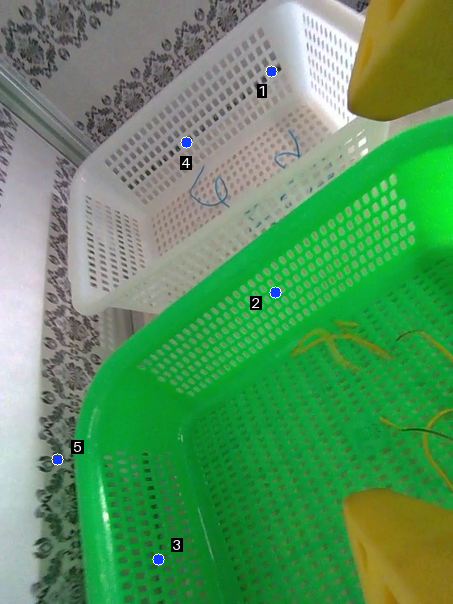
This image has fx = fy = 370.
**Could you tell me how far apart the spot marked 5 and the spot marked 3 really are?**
about 0.120 metres

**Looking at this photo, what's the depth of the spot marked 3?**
about 0.256 metres

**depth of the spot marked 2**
about 0.298 metres

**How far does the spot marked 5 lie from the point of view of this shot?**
about 0.311 metres

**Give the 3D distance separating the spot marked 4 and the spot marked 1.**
about 0.133 metres

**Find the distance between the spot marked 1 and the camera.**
about 0.447 metres

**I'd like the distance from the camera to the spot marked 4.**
about 0.483 metres

